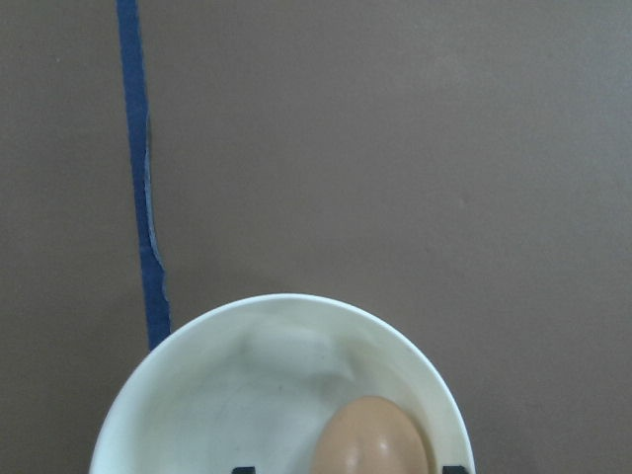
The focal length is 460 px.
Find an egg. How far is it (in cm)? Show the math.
Pixel: (369, 436)
Edge pixels: (321, 434), (419, 434)
Apparent span = 419 − 321 = 98 px
True span ≈ 3.7 cm
Depth = focal length × true span ÷ apparent span = 460 × 3.7 ÷ 98 = 17.4 cm
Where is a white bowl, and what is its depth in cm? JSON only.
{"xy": [242, 387], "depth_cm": 18.5}
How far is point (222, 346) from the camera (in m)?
0.176
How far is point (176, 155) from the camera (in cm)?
20.5
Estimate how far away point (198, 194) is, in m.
0.203
